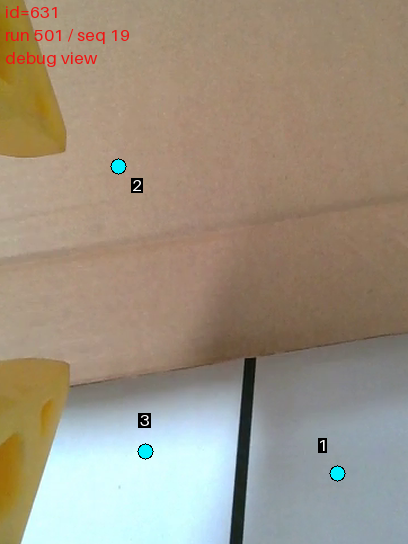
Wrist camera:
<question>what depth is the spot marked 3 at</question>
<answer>151 millimetres</answer>
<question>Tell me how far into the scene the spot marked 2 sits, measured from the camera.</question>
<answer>187 millimetres</answer>
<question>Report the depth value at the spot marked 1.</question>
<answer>144 millimetres</answer>
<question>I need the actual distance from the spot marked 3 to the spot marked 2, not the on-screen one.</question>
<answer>112 millimetres</answer>
